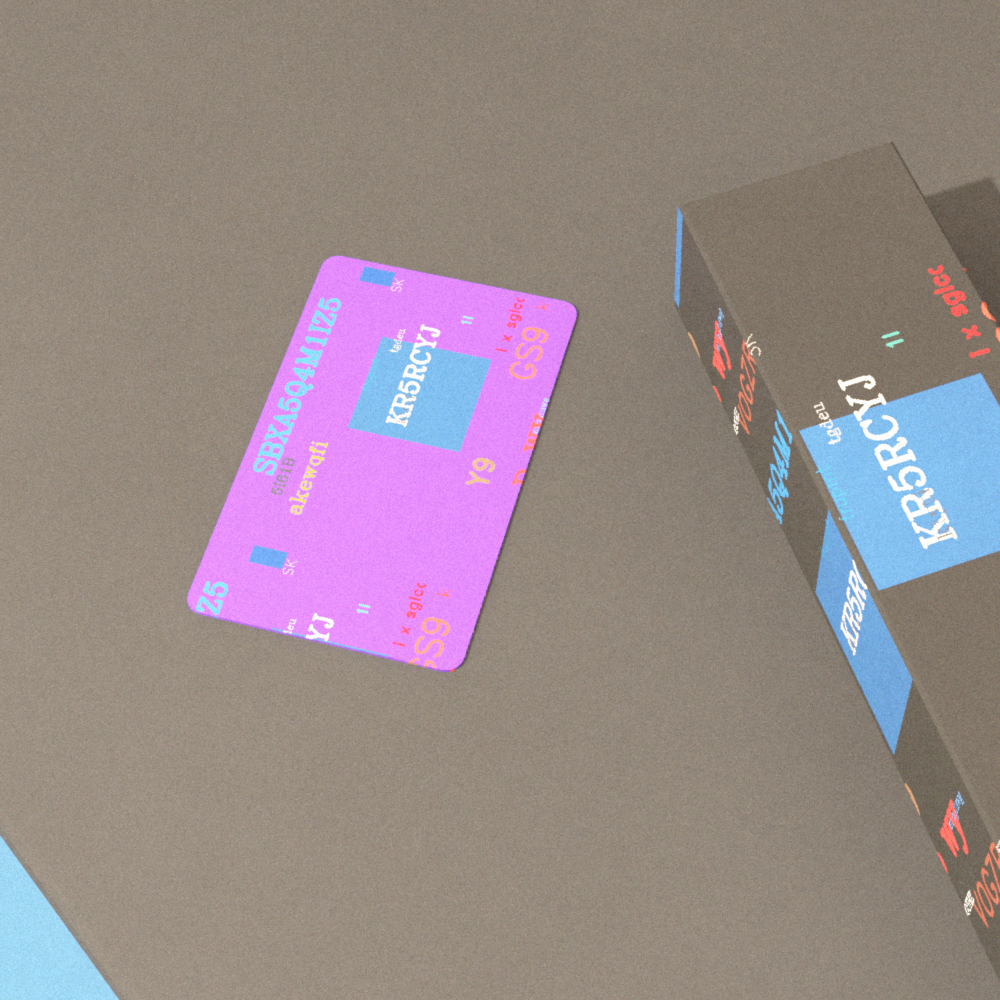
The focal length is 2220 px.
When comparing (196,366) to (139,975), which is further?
(196,366)

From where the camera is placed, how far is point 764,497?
1.388ft

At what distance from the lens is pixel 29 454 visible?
0.436 meters

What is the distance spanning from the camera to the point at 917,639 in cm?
36.9

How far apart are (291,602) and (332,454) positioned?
3.3 centimetres

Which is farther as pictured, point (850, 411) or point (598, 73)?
point (598, 73)

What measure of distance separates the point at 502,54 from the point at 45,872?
20.5 cm

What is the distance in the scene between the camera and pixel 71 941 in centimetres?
106.1

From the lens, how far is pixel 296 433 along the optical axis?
43.5 cm

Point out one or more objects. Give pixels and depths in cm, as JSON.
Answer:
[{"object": "card", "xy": [386, 463], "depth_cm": 43.0}]

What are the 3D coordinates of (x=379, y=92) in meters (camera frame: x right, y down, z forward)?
(-0.026, -0.088, 0.481)

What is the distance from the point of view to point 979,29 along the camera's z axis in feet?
1.583

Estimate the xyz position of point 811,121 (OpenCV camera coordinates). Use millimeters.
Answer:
(66, -80, 471)

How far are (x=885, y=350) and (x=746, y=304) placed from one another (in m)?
0.027

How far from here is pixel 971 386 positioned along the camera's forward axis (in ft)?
1.295

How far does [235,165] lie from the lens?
0.472 metres

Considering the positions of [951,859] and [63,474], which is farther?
[63,474]

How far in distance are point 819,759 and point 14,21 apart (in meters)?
0.248
